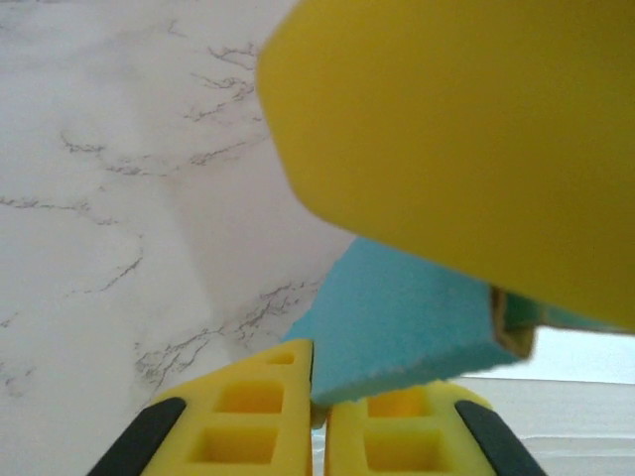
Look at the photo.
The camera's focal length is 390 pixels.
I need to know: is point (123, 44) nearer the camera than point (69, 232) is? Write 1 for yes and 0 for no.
0
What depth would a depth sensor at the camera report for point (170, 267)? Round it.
0.15 m.
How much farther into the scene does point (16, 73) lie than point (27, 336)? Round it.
0.05 m.
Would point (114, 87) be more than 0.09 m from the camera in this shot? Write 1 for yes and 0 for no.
1
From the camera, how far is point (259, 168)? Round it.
0.19 m.
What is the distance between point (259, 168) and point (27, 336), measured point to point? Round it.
0.12 m.
